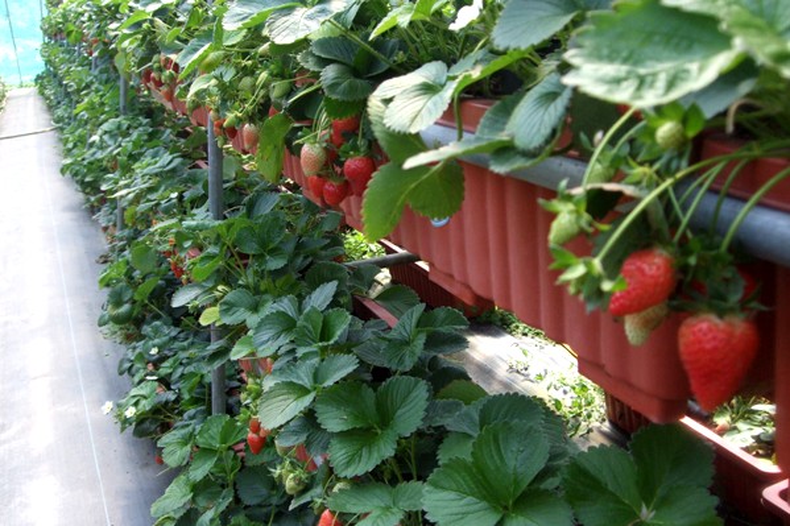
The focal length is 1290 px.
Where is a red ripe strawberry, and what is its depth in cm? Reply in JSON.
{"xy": [716, 355], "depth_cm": 71.2}
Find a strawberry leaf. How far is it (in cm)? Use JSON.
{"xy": [369, 421], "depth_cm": 119.0}
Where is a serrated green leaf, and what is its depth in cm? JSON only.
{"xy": [458, 150], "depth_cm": 79.1}
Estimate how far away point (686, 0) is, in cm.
65.3
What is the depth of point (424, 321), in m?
1.38
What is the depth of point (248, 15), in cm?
122.3
